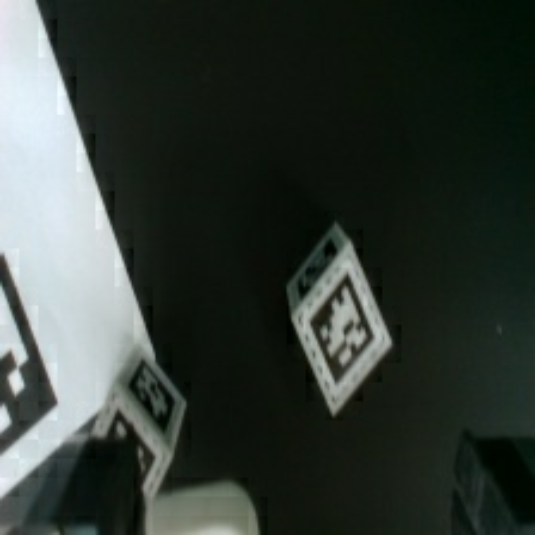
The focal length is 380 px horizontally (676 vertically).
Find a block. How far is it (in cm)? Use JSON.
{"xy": [340, 328], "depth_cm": 15.7}
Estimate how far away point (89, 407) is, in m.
0.19
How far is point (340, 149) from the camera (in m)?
0.18
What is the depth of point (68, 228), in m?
0.18
